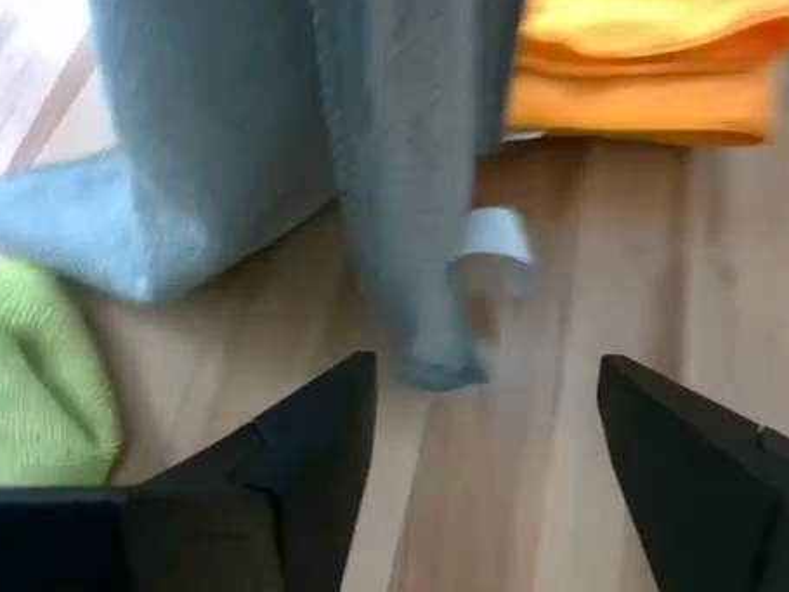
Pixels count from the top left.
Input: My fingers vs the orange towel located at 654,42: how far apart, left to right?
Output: Right: 7 cm.
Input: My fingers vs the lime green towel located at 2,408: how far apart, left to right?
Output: Left: 14 cm.
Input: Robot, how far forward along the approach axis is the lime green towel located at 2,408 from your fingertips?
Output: ~4 cm.
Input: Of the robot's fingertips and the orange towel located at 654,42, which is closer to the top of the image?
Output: The orange towel located at 654,42.
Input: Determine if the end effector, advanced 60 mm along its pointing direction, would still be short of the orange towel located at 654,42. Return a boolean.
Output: True
